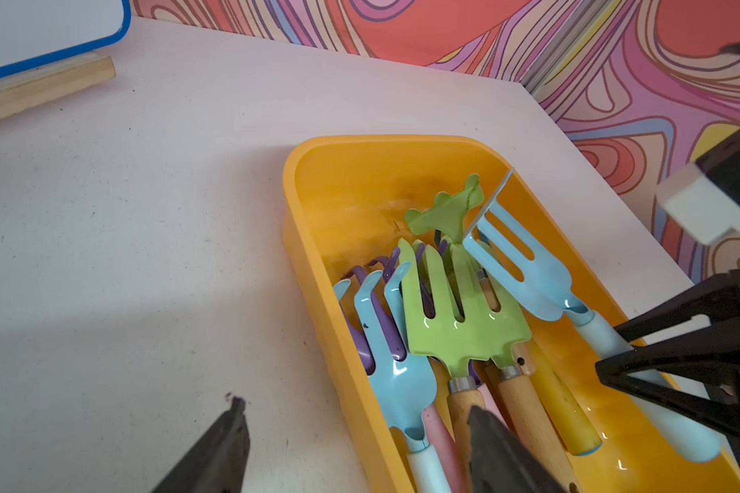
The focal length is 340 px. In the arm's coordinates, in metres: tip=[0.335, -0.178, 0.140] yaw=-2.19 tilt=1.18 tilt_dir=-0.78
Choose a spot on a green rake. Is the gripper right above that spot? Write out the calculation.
Green rake: at (451, 335)
Where the gripper would land: (270, 479)
Error right in the picture ≈ 0.111 m
Error up in the picture ≈ 0.082 m
Picture right, in the arm's axes = (cos(yaw), sin(yaw)) = (cos(-2.19), sin(-2.19)) = (-0.580, -0.814)
Picture up, in the arm's axes = (-sin(yaw), cos(yaw)) = (0.814, -0.580)
Move = error right × picture right + error up × picture up = 0.111 × (-0.580, -0.814) + 0.082 × (0.814, -0.580) = (0.002, -0.138) m
New position = tip + move = (0.335, -0.178) + (0.002, -0.138) = (0.337, -0.316) m
Length of the move = √(0.002² + (-0.138)²) = 0.138 m
Lined up (within 0.02 m)? 0.138 ≥ 0.02, so no
